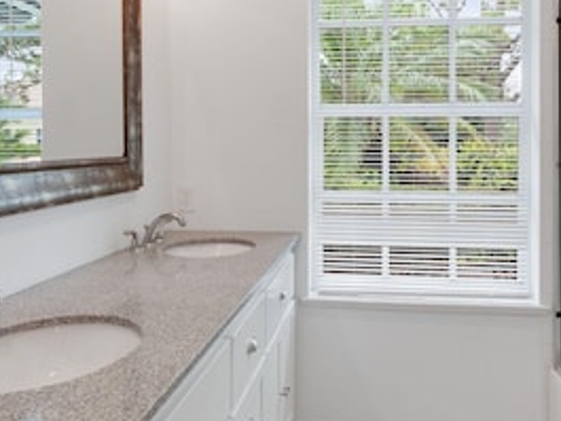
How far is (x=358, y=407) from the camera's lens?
249cm

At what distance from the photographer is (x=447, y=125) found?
7.97 ft

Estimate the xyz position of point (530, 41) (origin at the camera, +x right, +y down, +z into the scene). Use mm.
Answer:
(1080, -735, 2306)

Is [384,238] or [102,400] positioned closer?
[102,400]

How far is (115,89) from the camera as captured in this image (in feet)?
6.42

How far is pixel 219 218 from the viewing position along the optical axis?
253 centimetres

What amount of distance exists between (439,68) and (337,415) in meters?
1.57

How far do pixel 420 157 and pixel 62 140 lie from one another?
1500 millimetres

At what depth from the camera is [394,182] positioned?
8.21 feet

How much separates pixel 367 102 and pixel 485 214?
2.36ft

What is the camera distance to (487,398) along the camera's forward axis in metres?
2.40

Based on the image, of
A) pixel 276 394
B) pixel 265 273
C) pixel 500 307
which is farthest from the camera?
pixel 500 307

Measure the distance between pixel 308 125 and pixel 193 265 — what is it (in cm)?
93

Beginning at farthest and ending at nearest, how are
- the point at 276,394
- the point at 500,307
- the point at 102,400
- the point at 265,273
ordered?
the point at 500,307 > the point at 276,394 > the point at 265,273 > the point at 102,400

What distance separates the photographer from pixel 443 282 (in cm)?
250

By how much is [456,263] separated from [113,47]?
1.67 metres

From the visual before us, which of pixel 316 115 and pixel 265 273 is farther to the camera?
pixel 316 115

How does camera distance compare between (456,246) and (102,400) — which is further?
(456,246)

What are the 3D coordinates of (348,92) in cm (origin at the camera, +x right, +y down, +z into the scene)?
(32, -55, 251)

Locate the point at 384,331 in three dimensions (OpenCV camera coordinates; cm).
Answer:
(45, 50, 246)

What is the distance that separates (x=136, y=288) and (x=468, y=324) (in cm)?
149

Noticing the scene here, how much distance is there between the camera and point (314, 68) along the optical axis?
8.23 feet

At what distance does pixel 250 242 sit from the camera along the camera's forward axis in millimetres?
2276
